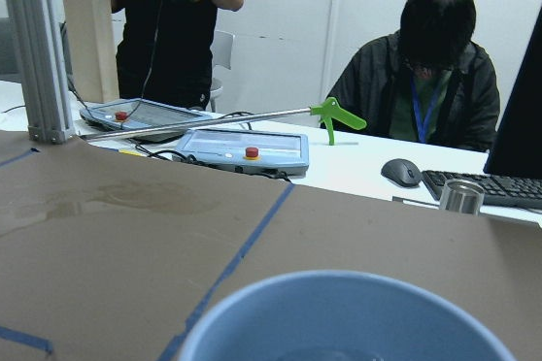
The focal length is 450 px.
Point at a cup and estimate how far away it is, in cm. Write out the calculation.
Pixel: (461, 194)
Edges: (442, 192), (483, 199)
Apparent size = sqrt((483 - 442)^2 + (199 - 192)^2) = 42 px
Actual size ≈ 5.7 cm
Distance from the camera = focal length * actual size / apparent size = 450 * 5.7 / 42 = 61.1 cm
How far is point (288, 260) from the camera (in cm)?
47.8
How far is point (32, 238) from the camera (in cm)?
47.3
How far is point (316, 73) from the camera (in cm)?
241.2
